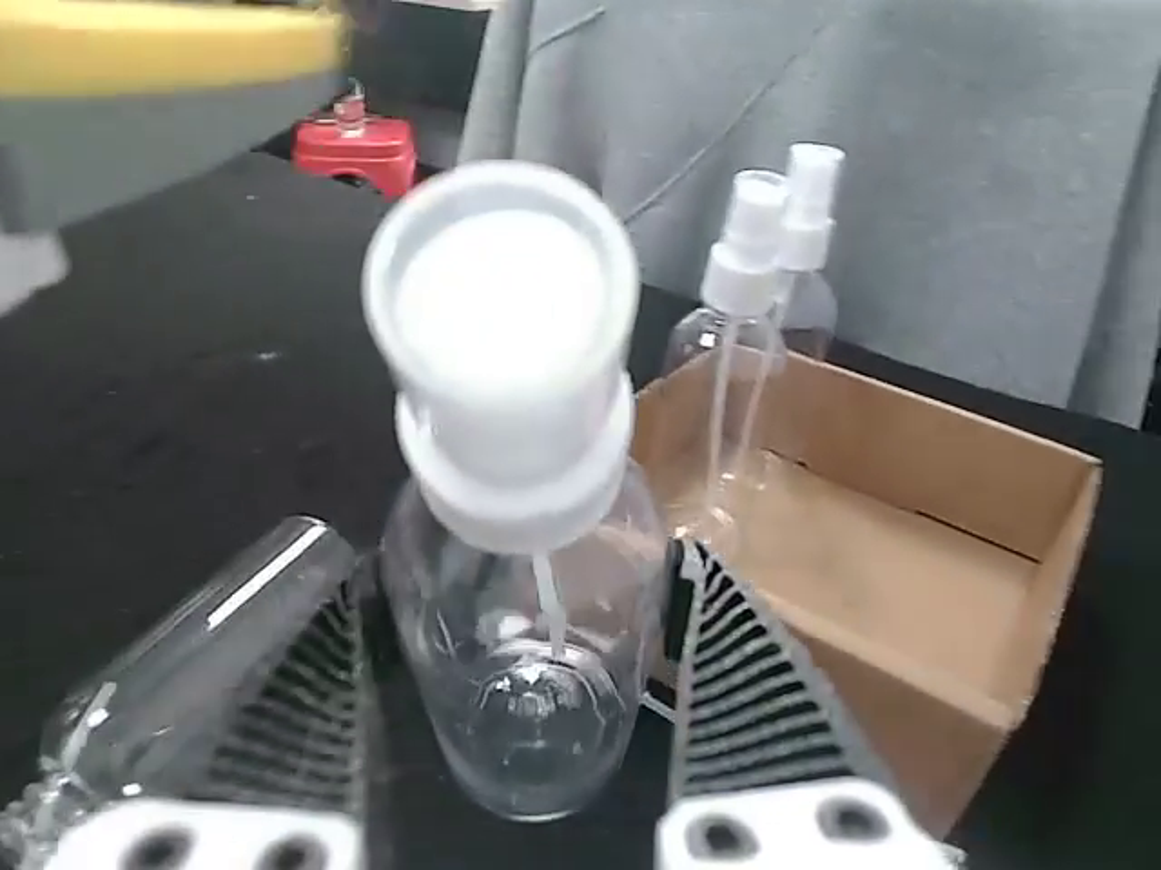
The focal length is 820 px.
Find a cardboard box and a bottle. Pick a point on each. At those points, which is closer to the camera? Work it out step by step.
Cardboard box: pixel (913, 526), depth ≈ 34.1 cm
Bottle: pixel (731, 327), depth ≈ 27.4 cm
Depths: 27.4 < 34.1
Answer: bottle
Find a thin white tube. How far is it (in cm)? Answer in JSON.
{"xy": [541, 570], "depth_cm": 10.6}
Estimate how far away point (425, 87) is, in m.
2.07
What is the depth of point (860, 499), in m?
0.35
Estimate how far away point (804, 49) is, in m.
0.59
